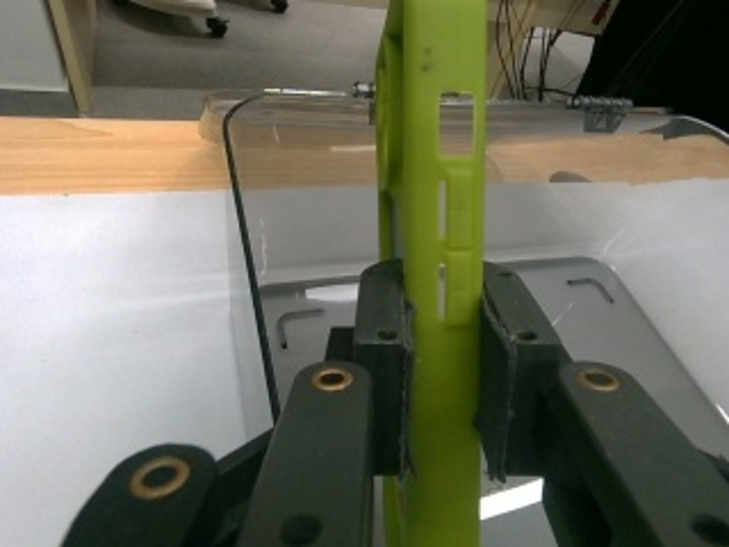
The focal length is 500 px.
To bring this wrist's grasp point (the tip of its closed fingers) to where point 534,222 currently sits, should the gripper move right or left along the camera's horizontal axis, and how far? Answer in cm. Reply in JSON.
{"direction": "right", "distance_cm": 8.6}

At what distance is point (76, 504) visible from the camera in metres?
0.166

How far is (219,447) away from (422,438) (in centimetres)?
11.6

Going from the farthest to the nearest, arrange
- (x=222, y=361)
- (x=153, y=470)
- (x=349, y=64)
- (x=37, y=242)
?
(x=349, y=64)
(x=37, y=242)
(x=222, y=361)
(x=153, y=470)

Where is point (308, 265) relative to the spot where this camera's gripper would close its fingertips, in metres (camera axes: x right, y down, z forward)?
(-0.043, -0.011, 0.140)

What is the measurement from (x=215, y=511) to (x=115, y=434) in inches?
5.67

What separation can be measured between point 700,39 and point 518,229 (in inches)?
50.75

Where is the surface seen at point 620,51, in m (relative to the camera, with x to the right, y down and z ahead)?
(0.689, -0.597, 1.288)

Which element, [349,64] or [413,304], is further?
[349,64]

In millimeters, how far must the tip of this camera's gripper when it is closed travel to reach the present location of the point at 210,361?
127

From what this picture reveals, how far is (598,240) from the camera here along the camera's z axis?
301 mm

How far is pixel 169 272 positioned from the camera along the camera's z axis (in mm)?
234

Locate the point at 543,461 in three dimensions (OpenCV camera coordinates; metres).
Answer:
(0.029, 0.031, 0.079)

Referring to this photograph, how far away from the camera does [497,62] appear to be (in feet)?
5.033

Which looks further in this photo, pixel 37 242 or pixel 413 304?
pixel 37 242

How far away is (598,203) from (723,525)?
0.854ft

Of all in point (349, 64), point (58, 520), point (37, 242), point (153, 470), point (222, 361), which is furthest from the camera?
point (349, 64)

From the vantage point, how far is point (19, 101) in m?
1.200

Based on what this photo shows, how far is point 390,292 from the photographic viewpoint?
0.309ft

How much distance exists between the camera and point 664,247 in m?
0.261

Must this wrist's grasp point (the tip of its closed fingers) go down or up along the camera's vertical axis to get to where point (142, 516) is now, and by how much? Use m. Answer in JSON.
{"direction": "down", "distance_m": 0.019}

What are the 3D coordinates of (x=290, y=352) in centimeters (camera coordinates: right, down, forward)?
(-3.2, 3.4, 21.8)

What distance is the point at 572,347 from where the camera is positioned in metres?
0.251

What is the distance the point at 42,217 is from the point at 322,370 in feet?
0.739

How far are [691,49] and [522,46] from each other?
493mm

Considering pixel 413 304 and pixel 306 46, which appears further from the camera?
pixel 306 46

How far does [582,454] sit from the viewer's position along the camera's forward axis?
2.44 inches
